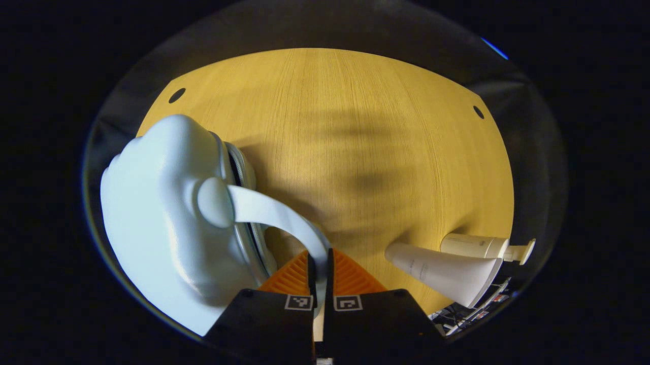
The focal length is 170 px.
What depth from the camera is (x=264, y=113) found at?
224mm

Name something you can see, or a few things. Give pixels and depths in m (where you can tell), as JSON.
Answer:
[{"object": "pale blue suitcase", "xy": [157, 228]}, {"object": "white pump bottle", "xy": [482, 247]}, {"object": "white tube", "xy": [447, 271], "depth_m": 0.083}, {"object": "light wooden table", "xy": [355, 126], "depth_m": 0.228}]

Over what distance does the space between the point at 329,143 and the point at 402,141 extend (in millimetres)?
118

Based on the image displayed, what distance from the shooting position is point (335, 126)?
0.743ft

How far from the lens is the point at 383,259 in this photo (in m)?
0.20

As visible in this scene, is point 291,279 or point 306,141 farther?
point 306,141

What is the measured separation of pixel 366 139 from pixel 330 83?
0.14 metres

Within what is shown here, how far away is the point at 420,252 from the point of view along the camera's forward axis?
135mm

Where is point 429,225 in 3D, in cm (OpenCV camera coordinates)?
(16.4, 7.0, 21.1)

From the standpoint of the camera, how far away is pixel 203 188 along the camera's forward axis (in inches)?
3.84

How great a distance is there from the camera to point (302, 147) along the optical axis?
0.715 ft

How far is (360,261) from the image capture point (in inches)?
7.83

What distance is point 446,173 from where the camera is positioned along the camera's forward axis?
22.7 centimetres

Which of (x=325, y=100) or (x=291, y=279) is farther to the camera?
(x=325, y=100)

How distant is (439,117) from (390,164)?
18.8 cm

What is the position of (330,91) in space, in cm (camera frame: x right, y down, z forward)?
(1.0, -18.6, 23.7)

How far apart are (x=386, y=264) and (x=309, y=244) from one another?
5.80 inches
